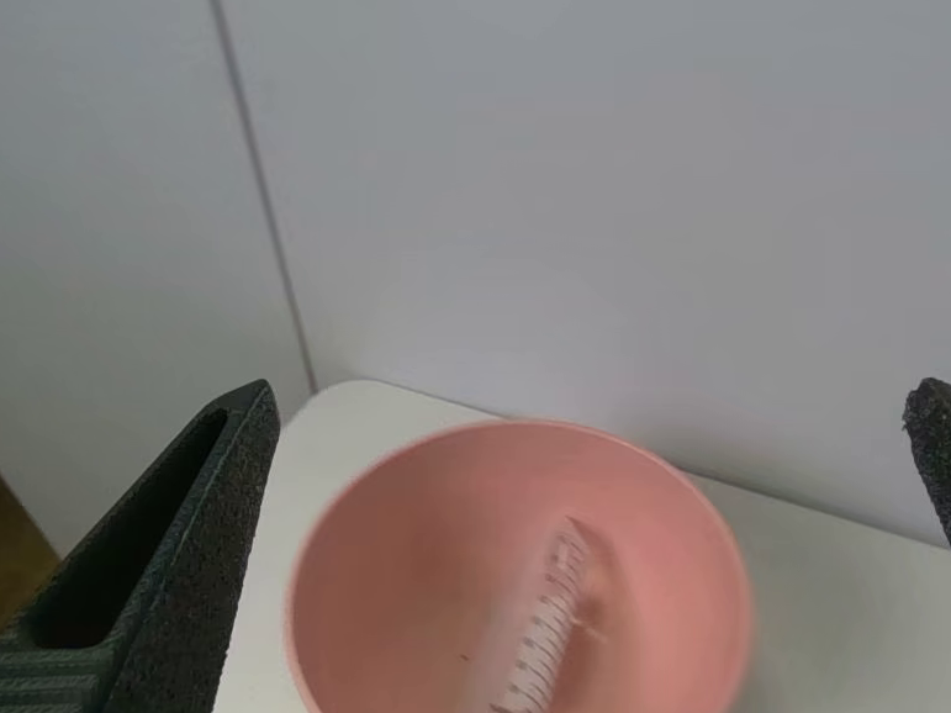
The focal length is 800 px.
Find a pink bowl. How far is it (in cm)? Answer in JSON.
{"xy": [422, 539], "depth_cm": 32.0}
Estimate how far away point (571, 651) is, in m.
0.316
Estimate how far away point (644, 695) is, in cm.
29.2
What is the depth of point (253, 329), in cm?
45.4
